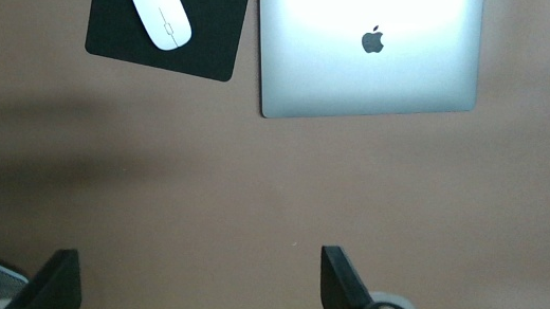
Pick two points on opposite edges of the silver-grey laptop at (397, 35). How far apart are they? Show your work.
Physical size ≈ 30.0 cm
Opposite edges: (261, 39), (479, 33)
Apparent size = √((479 - 261)² + (39 - 33)²) = 218 px
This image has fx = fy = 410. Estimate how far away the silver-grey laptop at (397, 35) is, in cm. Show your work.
Depth = focal length · physical size / apparent size = 410 · 30.0 / 218 = 56.4 cm
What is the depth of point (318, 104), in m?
0.573
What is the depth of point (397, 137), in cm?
58.9
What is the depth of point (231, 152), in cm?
59.3
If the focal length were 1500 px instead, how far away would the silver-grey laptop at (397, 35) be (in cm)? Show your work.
Depth = focal length · physical size / apparent size = 1500 · 30.0 / 218 = 206.4 cm
